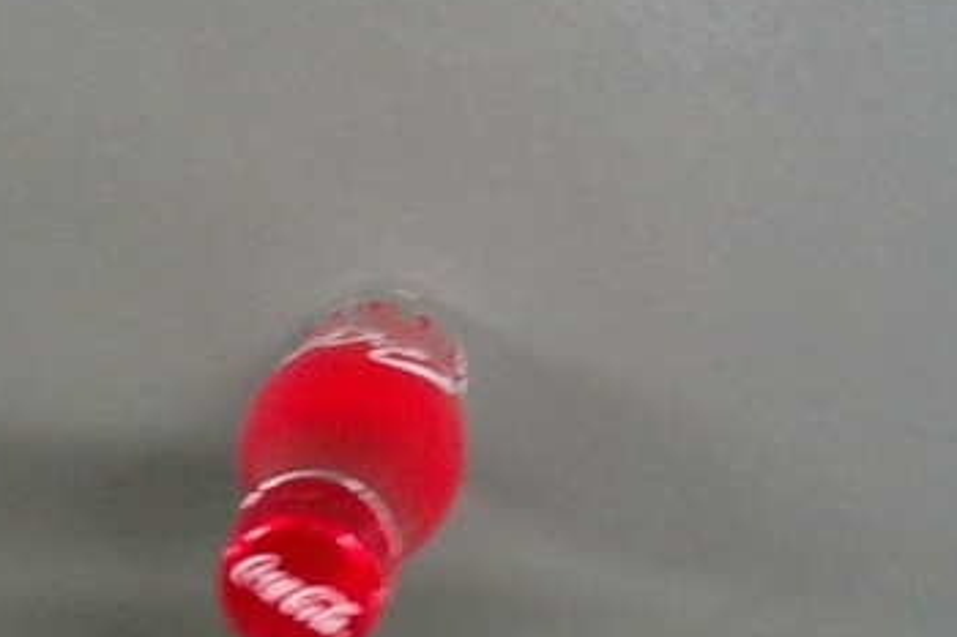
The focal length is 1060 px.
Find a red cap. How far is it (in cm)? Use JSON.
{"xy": [307, 564], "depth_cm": 15.0}
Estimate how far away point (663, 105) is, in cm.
32.5
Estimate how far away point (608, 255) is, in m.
0.33
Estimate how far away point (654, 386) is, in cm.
33.7
